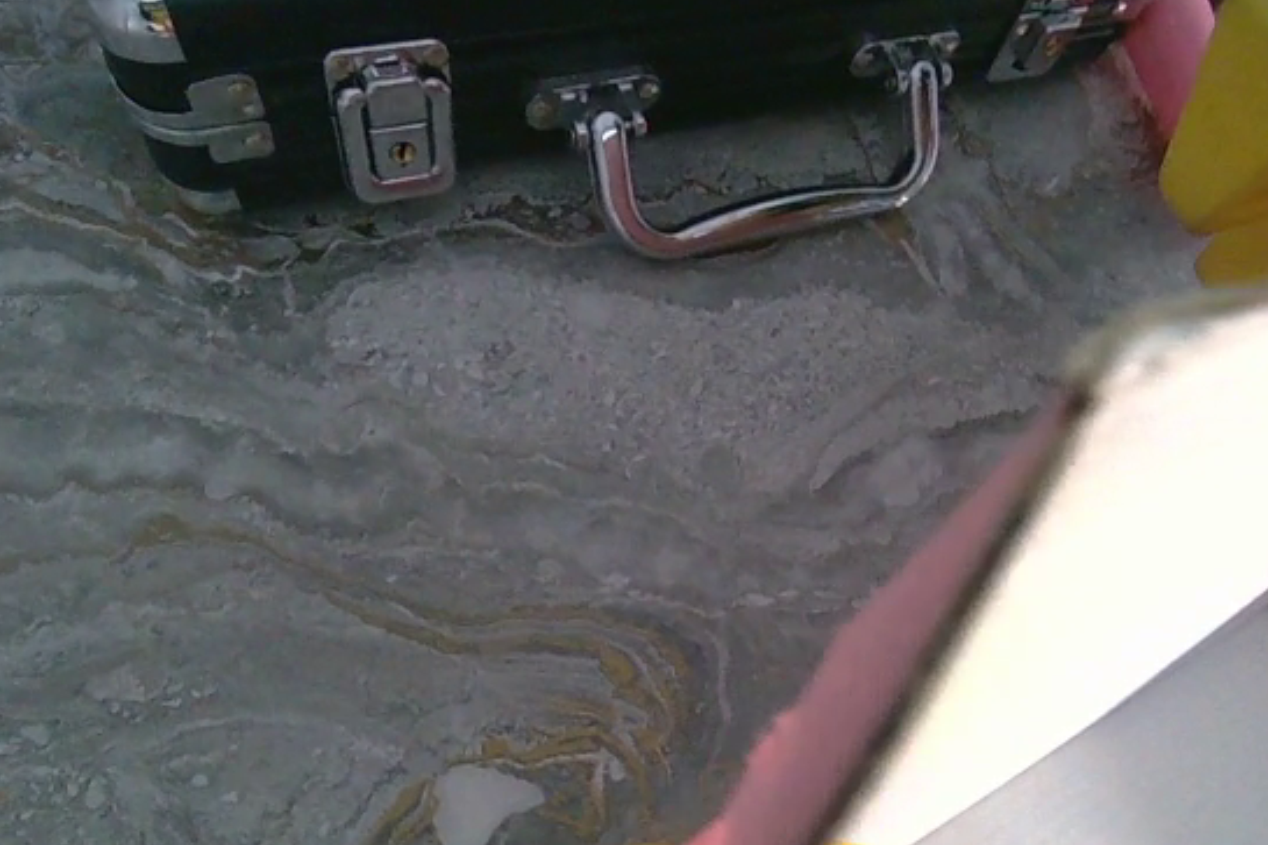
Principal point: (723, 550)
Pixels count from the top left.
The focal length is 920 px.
Query: Suppose the camera sits at the origin with axes x right, y down, z forward. Where, in inches, is the metal latch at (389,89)?
Result: (-2.8, -3.9, 7.7)
